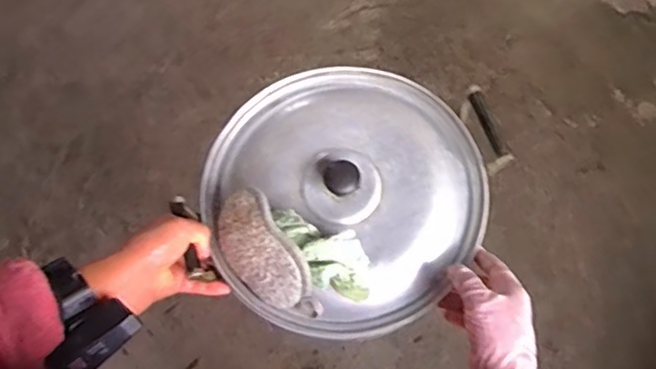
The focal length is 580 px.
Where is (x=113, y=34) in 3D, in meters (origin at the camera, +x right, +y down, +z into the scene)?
(-0.793, -0.555, 2.144)

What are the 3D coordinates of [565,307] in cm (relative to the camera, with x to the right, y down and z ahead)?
(61.7, 32.0, 150.9)

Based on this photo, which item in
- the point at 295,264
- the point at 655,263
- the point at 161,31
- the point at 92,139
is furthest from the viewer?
the point at 161,31

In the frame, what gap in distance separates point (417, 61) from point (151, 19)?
3.286ft

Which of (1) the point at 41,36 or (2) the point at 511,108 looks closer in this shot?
(2) the point at 511,108

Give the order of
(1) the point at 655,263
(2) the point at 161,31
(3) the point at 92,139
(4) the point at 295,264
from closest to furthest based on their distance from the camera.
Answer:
(4) the point at 295,264 < (1) the point at 655,263 < (3) the point at 92,139 < (2) the point at 161,31

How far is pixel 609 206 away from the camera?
1.573 meters

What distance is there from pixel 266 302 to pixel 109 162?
1.400 metres

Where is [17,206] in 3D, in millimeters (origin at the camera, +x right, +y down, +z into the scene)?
(-925, 66, 1732)

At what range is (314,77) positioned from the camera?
0.681 m

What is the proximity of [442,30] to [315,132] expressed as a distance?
56.36 inches

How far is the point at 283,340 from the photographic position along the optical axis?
1516 millimetres

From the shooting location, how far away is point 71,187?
176.5 centimetres

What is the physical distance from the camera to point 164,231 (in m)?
0.539

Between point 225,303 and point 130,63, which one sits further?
point 130,63

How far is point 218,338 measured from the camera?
5.098 ft

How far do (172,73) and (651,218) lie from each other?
1.543 m

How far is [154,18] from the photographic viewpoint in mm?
2153

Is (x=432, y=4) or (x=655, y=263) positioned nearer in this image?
(x=655, y=263)

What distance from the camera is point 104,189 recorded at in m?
1.775

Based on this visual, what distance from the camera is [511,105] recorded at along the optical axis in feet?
5.734

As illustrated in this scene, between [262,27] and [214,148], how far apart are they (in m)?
1.452

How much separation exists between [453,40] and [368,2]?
0.326 meters
